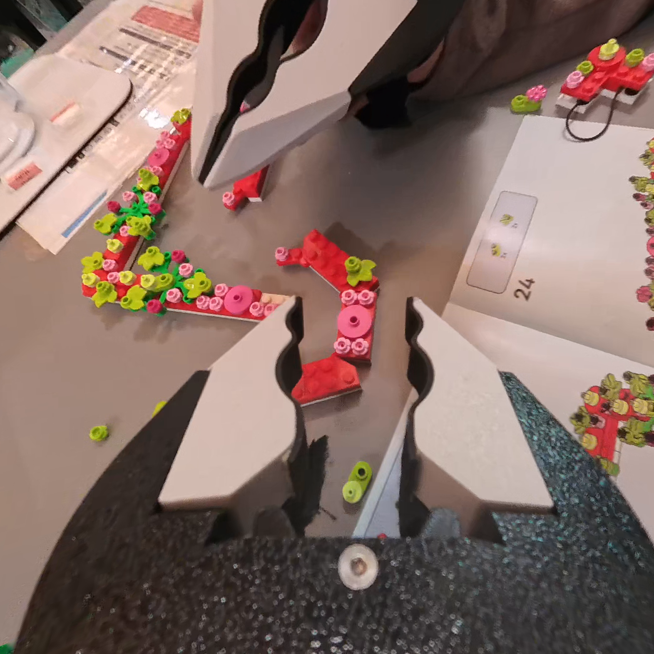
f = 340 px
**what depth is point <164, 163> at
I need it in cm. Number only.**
23.7

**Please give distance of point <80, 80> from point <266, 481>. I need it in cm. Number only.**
41.0

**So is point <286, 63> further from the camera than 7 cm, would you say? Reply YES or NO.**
YES

